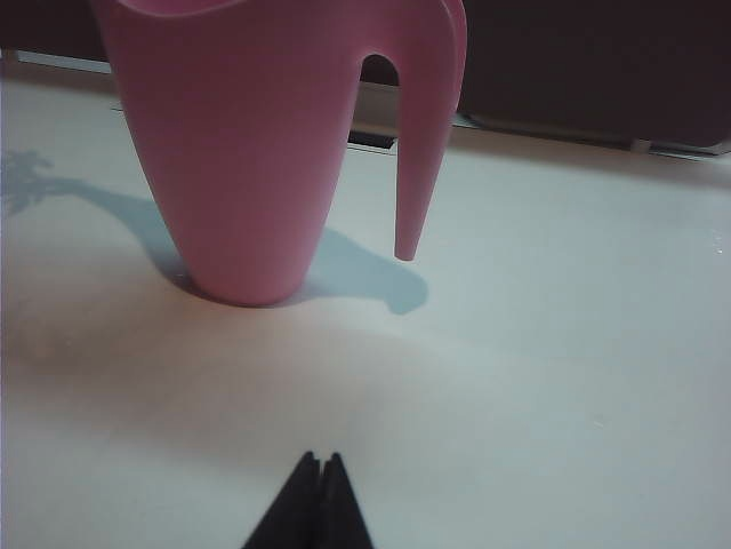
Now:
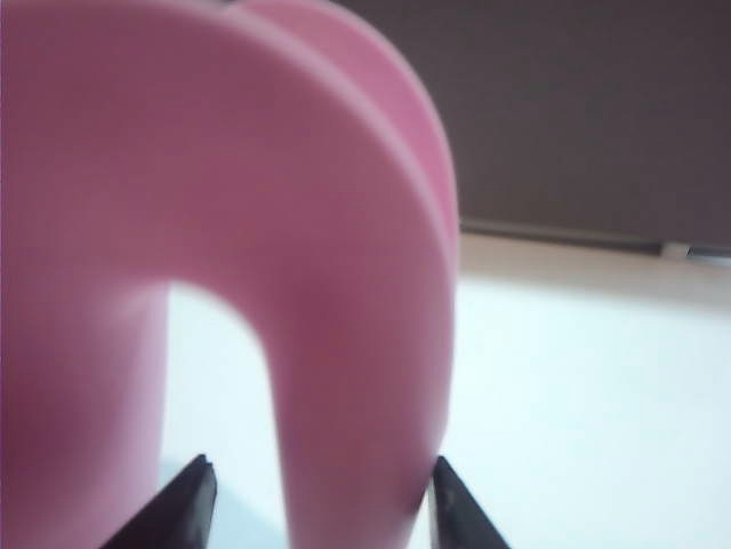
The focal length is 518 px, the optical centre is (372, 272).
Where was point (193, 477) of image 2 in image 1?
on the gripper
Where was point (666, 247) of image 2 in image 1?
[634, 142]
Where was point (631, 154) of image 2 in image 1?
[606, 67]
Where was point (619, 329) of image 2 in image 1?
[580, 185]
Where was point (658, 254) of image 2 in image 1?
[629, 148]
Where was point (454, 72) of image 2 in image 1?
[479, 0]
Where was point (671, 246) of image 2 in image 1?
[637, 142]
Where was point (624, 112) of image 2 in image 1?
[602, 33]
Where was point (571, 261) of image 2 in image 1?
[558, 149]
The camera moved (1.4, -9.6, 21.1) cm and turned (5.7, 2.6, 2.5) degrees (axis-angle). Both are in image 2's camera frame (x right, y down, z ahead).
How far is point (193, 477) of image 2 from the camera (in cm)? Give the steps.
Match in image 1: it moves with the camera, so can't triangulate
Depth ≈ 8.8 cm
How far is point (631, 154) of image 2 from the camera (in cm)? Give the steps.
Match in image 1: (606, 67)
Lens distortion: small
With the camera's turn undone = (606, 67) rotated by (-5.7, -2.6, -2.5) degrees = (563, 119)
Disparity in x = 563 - 631 = -68 px
Pixels from centre = 563 - 372 = 191 px
Depth = (focal length × move right - pixels from centre × move ahead) / disparity = (518 × 1.4 - 191 × 21.1) / (-68) = (725.2 - 4030.1) / (-68) = -3304.9 / (-68) = 48.6 cm
